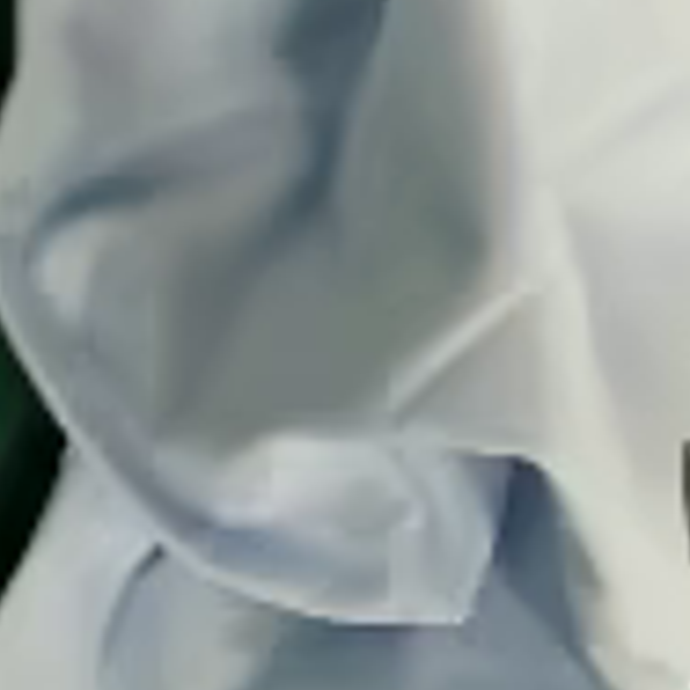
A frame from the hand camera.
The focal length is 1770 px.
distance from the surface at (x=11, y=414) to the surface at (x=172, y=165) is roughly 49 millimeters
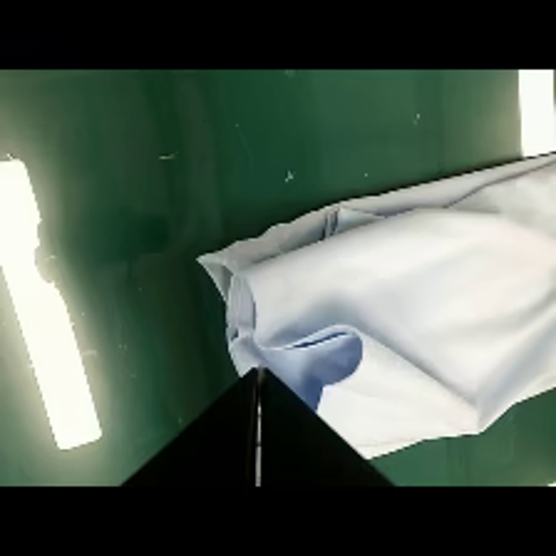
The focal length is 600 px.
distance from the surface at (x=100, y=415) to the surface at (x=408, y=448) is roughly 229 millimeters
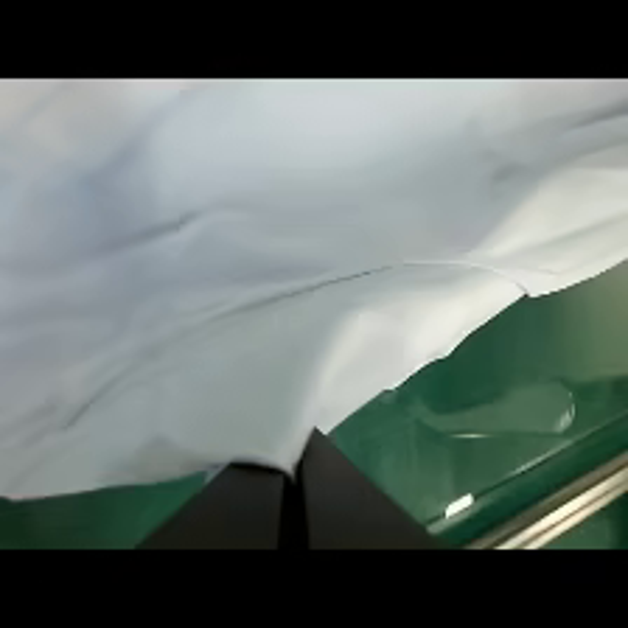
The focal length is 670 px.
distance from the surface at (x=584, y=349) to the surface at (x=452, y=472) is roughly 141 millimeters
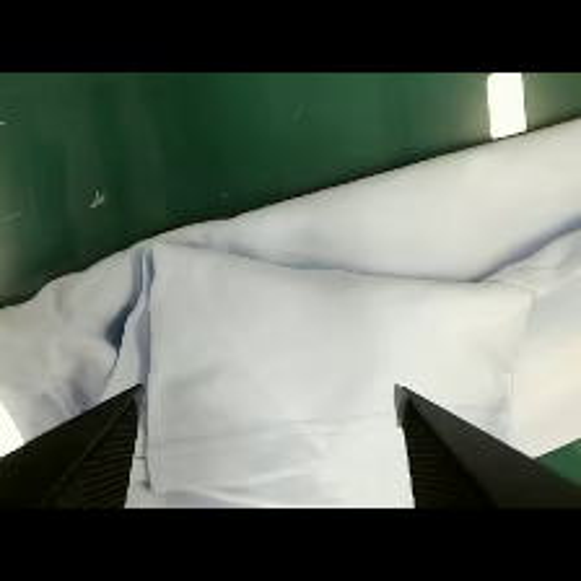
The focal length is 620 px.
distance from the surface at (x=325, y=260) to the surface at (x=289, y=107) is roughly 76 millimeters
